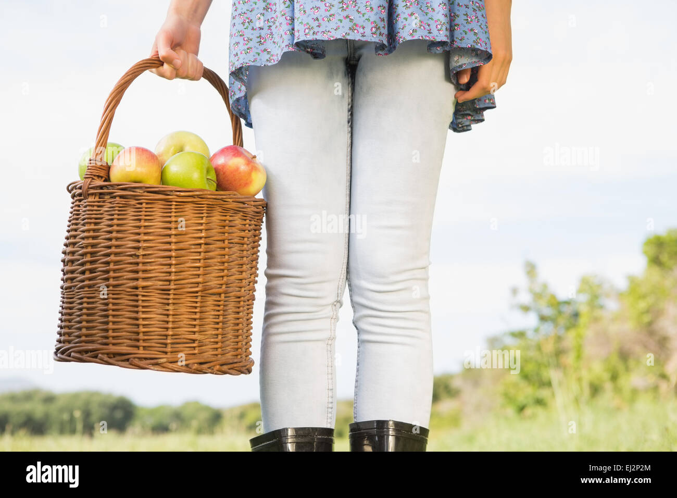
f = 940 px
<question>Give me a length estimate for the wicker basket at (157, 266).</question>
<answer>~0.45 m</answer>
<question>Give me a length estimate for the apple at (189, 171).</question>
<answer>~0.08 m</answer>
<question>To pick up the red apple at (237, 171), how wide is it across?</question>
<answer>~0.09 m</answer>
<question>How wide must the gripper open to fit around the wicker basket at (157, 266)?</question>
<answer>~0.28 m</answer>
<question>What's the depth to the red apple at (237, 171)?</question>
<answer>~1.42 m</answer>
